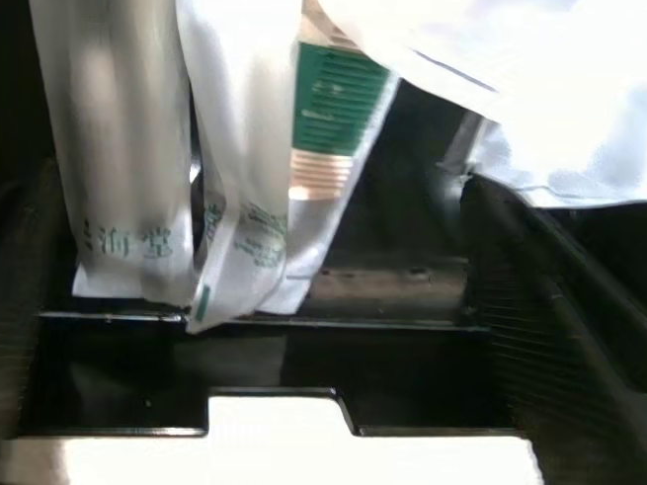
distance camera the green-banded sachet @ (x=331, y=103)
Report lengths in cm. Answer in a sentence.

The estimated depth of the green-banded sachet @ (x=331, y=103) from the camera is 16.4 cm.

Please tell me whether the packets @ (x=129, y=103) or the spot at (x=463, y=338) is farther from the camera. Answer in a sentence.

Comparing the packets @ (x=129, y=103) with the spot at (x=463, y=338), the object at greater depth is the spot at (x=463, y=338).

Where along the depth axis is the spot at (x=325, y=46), counting from the camera (cm)? Answer in a sentence.

In this image, the depth of the spot at (x=325, y=46) is roughly 15.4 cm.

the depth at the spot at (x=274, y=23) (cm)? Answer in a sentence.

The distance between the lens and the spot at (x=274, y=23) is 13.6 cm.

So which is further, the spot at (x=443, y=81) or the spot at (x=413, y=201)? Answer in a sentence.

Out of the spot at (x=443, y=81) and the spot at (x=413, y=201), the one further from the camera is the spot at (x=413, y=201).

Is the distance from the camera to the spot at (x=301, y=365) smaller than the distance from the camera to the spot at (x=187, y=3)?

No.

